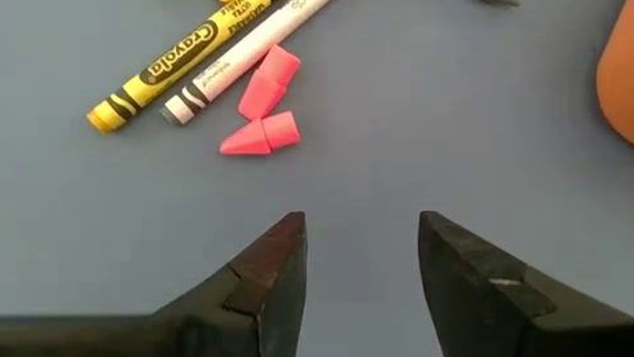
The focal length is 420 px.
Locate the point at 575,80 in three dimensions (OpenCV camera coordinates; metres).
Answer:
(0.097, -0.037, 0.154)

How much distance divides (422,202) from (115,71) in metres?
0.110

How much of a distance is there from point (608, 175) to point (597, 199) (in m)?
0.011

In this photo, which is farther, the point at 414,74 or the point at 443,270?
the point at 414,74

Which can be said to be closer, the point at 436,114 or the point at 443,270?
the point at 443,270

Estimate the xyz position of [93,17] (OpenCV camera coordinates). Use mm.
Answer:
(-72, -52, 135)

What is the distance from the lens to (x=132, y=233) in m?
0.135

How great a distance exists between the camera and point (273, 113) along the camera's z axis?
0.141m

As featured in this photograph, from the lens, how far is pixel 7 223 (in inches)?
5.16

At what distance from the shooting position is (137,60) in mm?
137

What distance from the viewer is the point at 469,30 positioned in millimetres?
150

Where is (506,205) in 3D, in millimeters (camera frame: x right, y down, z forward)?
(68, 9, 150)

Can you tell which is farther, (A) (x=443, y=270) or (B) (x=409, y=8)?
(B) (x=409, y=8)

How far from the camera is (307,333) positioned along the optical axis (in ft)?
0.460

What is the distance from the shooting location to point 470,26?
150 millimetres

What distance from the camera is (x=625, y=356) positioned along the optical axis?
0.142 ft

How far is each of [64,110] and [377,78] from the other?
10.2 centimetres

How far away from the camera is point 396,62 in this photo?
14.6 centimetres

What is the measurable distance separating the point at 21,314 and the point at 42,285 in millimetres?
10

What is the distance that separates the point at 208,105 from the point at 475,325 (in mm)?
102

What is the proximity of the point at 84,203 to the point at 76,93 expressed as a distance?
0.035 meters
